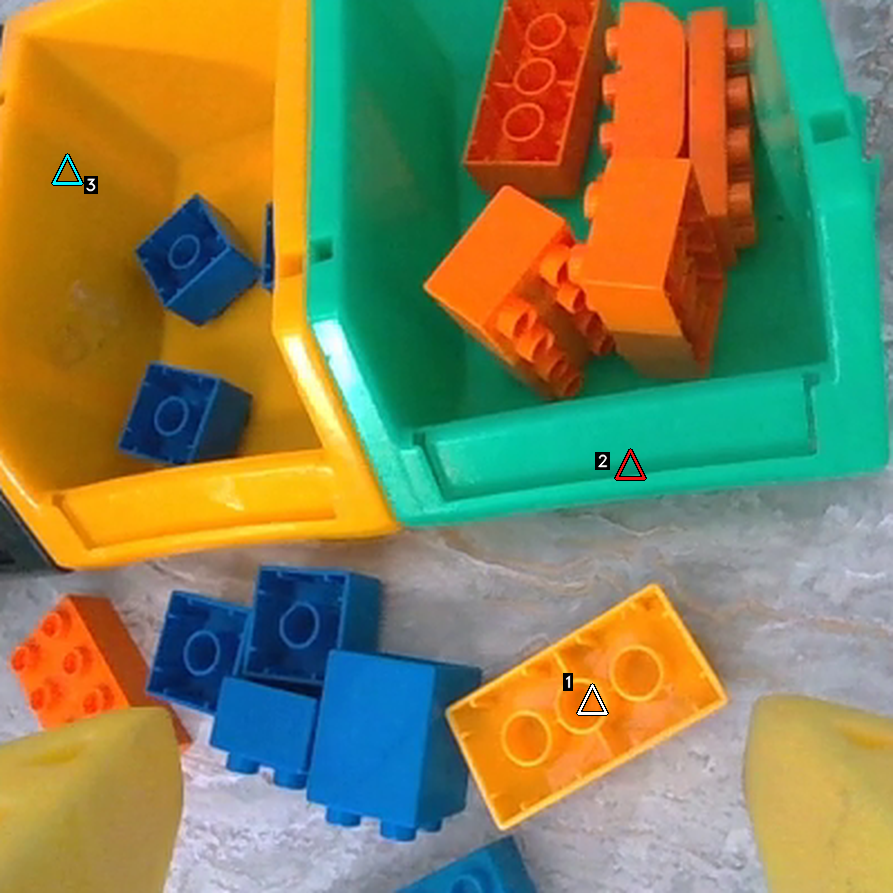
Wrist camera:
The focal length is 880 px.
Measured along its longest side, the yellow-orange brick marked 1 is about 2.5 inches.
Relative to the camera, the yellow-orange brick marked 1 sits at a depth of 8.5 inches.
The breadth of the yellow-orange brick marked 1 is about 1.2 inches.
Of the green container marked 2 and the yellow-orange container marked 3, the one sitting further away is the yellow-orange container.
